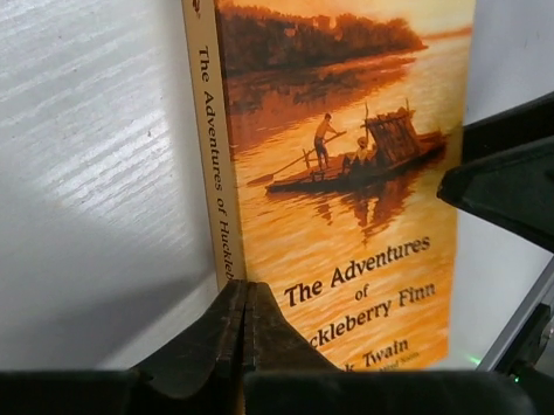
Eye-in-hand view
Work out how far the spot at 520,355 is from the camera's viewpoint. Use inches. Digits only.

17.3

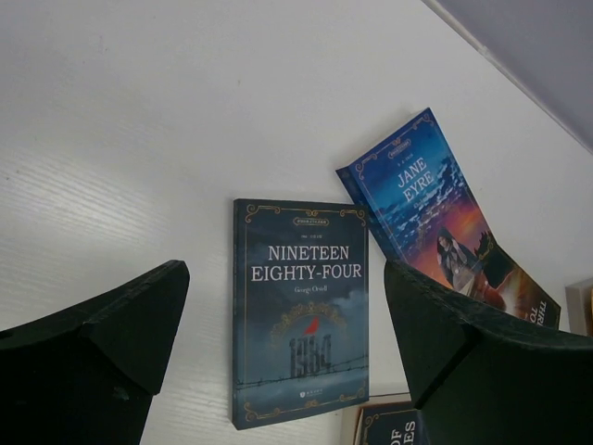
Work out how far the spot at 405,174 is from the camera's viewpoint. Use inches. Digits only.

16.3

